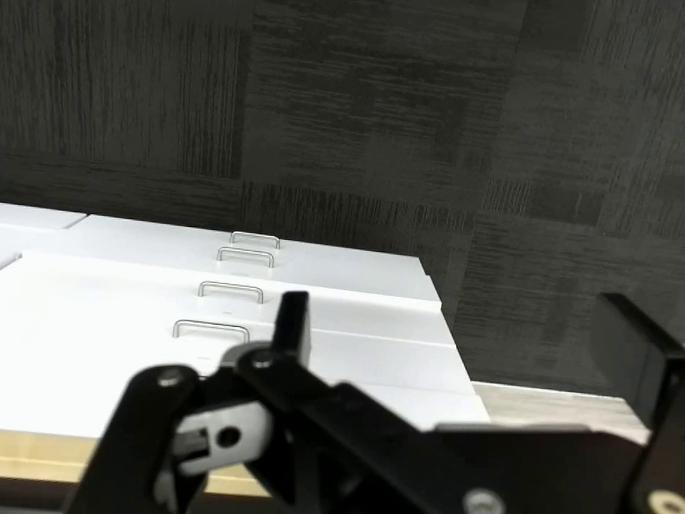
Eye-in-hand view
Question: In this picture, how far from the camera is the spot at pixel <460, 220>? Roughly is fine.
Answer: 1.44m

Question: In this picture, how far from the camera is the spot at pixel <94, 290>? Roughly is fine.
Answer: 0.92m

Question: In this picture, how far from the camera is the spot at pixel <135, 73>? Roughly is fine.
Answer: 1.33m

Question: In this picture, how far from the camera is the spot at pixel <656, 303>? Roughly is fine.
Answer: 1.53m

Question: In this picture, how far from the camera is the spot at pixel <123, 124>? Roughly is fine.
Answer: 1.37m

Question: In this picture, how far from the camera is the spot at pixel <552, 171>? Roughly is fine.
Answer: 1.39m

